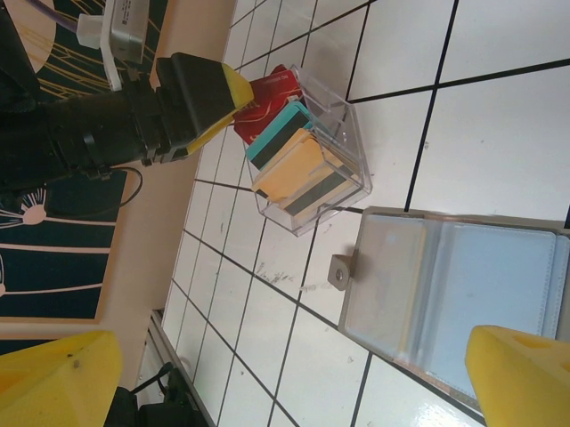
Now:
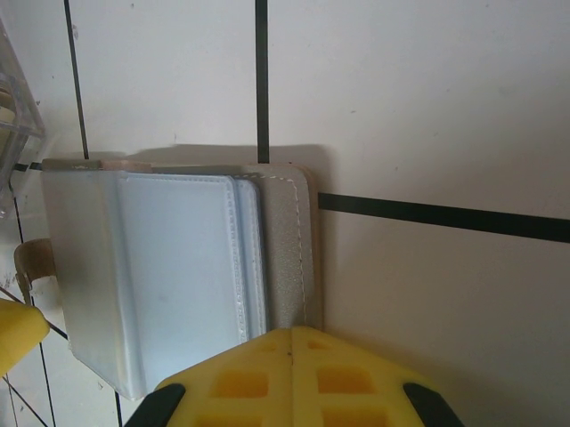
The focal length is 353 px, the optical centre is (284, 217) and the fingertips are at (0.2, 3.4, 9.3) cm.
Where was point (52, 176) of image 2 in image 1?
[379, 218]
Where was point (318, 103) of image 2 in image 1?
out of view
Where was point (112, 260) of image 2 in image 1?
[421, 272]
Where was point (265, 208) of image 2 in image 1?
out of view
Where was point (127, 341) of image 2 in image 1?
[418, 322]
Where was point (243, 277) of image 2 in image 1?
[549, 290]
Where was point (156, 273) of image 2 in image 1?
[463, 282]
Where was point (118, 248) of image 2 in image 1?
[429, 265]
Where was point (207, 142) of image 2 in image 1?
[522, 215]
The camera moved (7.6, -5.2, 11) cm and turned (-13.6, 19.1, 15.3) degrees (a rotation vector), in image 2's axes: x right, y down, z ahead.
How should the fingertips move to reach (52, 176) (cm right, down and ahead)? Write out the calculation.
Same point in image 1: (379, 218)
Lens distortion: small
Without the rotation = (379, 218) rotated by (13.6, -19.1, -15.3) degrees = (247, 124)
Disparity in x = 247 − 52 = 195 px
Pixels from centre = 247 − 284 = -37 px
Depth = (focal length × move right − pixels from centre × move ahead) ÷ disparity = (353 × 7.6 − (-37) × 11) ÷ 195 = (2682.8 − (-407)) ÷ 195 = 3089.8 ÷ 195 = 15.8 cm
Right of the camera = (x − centre x) × depth ÷ focal length = (52 − 284) × 15.8 ÷ 353 = -10.4 cm
Down from the camera = (y − centre y) × depth ÷ focal length = (176 − 217) × 15.8 ÷ 353 = -1.8 cm
Offset = (right, down, depth) − fingertips = (-10.4, -1.8, 15.8) − (0.2, 3.4, 9.3) = (-10.6, -5.2, 6.5) cm
If I closed now, would that point be between the fingertips? no
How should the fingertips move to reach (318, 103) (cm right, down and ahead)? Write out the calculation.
Same point in image 1: out of view, so can't triangulate
Estimated depth ≈ 8.1 cm
Right of the camera = (x − centre x) × depth ÷ focal length = (318 − 284) × 8.1 ÷ 353 = 0.8 cm
Down from the camera = (y − centre y) × depth ÷ focal length = (103 − 217) × 8.1 ÷ 353 = -2.6 cm
Offset = (right, down, depth) − fingertips = (0.8, -2.6, 8.1) − (0.2, 3.4, 9.3) = (0.6, -6.0, -1.2) cm
If I closed now, would that point be between the fingertips? no
